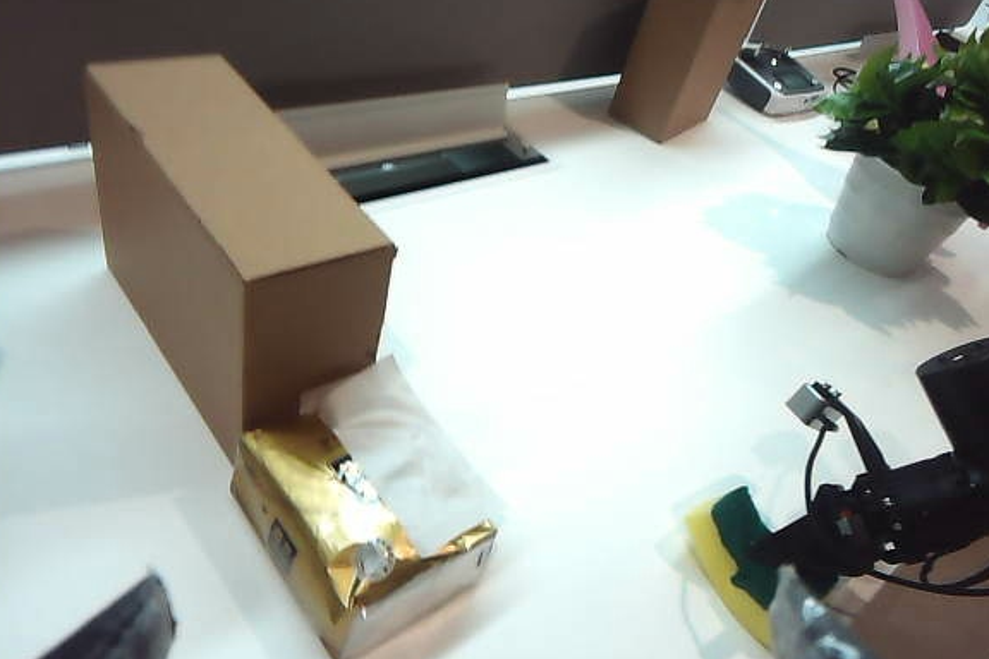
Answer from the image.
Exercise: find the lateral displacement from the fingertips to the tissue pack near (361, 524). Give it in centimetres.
9.5 centimetres to the left
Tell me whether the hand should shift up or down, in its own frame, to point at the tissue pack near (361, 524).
down
